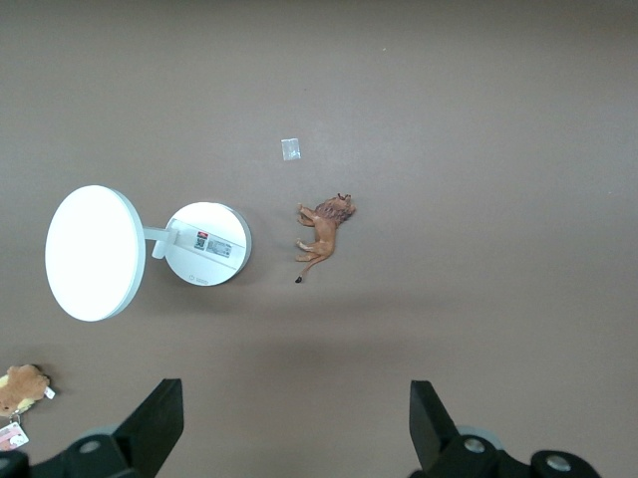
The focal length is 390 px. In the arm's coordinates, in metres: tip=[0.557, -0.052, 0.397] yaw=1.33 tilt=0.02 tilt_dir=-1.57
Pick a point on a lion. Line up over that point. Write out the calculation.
Lion: pixel (333, 211)
Spot straight below the gripper: (322, 260)
Offset right in the image ≈ 0.018 m
Offset up in the image ≈ 0.070 m
Image right, in the arm's axes = (cos(yaw), sin(yaw)) = (cos(1.33), sin(1.33)) = (0.238, 0.971)
Image up, in the arm's axes = (-sin(yaw), cos(yaw)) = (-0.971, 0.238)
Move = offset right * image right + offset up * image up = 0.018 * (0.238, 0.971) + 0.070 * (-0.971, 0.238) = (-0.064, 0.034) m
Target = tip + move = (0.557, -0.052) + (-0.064, 0.034) = (0.493, -0.018) m
Length of the move = sqrt((-0.064)^2 + 0.034^2) = 0.072 m
Lined up already (within 0.02 m)? 0.072 >= 0.02, so no
